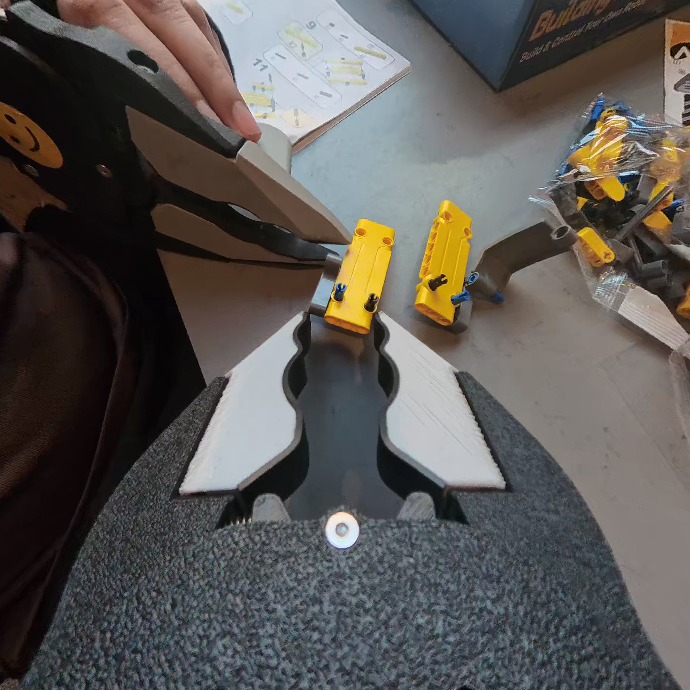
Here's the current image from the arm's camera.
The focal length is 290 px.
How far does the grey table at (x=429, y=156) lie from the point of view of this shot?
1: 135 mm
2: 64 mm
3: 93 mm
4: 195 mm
4
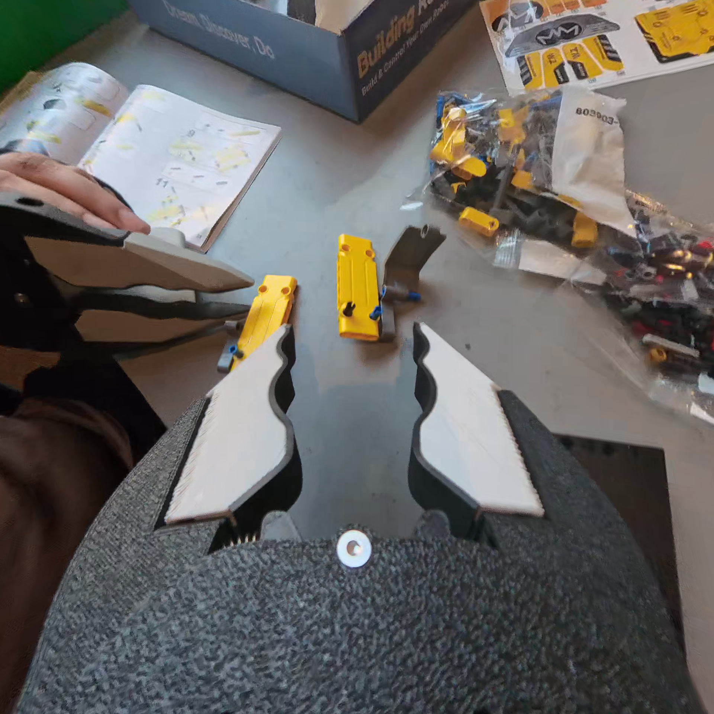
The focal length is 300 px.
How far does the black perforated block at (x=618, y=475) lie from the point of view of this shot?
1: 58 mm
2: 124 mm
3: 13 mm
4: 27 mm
2
